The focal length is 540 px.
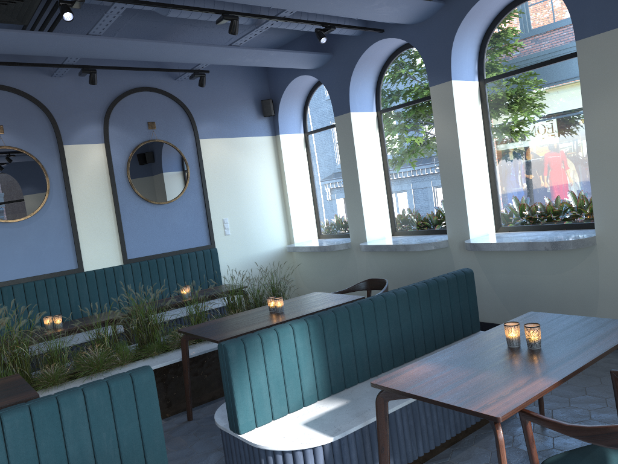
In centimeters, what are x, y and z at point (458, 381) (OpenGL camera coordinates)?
(67, -67, -241)

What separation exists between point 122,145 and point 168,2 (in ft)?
7.87

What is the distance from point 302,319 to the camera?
3.20 metres

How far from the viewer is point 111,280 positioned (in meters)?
6.59

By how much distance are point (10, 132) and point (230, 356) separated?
470 centimetres

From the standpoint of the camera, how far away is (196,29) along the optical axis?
6.58 metres

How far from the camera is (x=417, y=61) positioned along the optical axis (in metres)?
6.53

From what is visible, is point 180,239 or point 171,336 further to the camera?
point 180,239

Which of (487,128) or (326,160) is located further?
(326,160)

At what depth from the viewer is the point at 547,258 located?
199 inches

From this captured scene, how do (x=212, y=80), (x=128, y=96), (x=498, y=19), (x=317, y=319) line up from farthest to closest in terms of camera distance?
(x=212, y=80) > (x=128, y=96) > (x=498, y=19) > (x=317, y=319)

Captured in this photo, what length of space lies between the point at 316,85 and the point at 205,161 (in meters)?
2.05

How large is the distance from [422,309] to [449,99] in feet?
9.13

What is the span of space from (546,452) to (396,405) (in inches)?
38.3

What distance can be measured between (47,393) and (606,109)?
500cm

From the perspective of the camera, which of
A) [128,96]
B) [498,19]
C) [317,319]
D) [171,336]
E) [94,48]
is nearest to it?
[317,319]

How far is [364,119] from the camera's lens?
7.02 metres

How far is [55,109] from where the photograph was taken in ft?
20.8

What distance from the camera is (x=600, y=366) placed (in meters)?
4.33

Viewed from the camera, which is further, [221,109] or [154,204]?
[221,109]

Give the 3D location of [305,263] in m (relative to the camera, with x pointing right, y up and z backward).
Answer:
(-0.06, -0.48, -8.11)

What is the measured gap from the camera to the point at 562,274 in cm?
496

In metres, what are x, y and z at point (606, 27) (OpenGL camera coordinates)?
(2.43, 1.67, -4.37)
